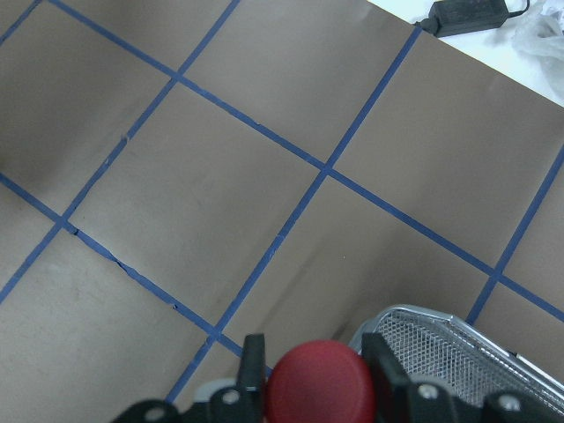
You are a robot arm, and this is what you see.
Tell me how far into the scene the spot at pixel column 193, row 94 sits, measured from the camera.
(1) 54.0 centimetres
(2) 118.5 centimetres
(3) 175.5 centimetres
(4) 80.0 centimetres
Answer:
1
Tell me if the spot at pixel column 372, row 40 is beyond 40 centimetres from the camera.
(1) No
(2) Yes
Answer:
2
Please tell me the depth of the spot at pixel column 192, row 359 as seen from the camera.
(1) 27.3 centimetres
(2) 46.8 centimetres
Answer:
2
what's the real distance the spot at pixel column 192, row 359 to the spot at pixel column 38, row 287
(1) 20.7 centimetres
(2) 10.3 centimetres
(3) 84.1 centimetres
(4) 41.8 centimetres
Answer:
1
